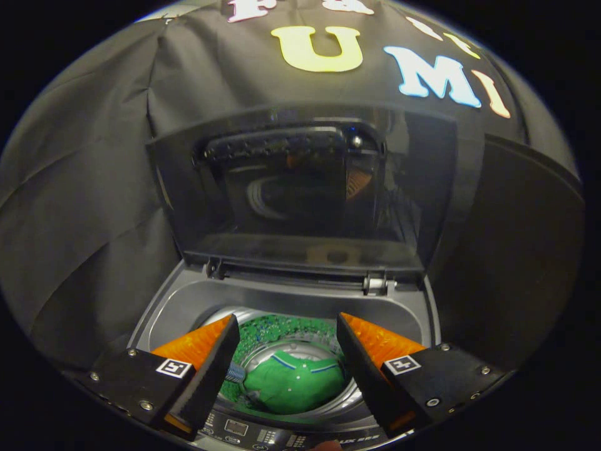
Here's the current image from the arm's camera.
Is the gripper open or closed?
Open
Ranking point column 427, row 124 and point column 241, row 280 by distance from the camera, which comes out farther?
point column 241, row 280
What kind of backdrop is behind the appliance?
Black fabric with colourful letters
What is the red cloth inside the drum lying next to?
The cloth inside the drum is green, not red, and it lies next to the drum's perforated wall.
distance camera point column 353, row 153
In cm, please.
roughly 17.4 cm
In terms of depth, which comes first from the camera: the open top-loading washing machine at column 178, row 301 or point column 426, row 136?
point column 426, row 136
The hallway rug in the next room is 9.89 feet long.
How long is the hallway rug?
The hallway rug is 9.89 feet long.
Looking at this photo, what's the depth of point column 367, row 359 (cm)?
roughly 7.7 cm
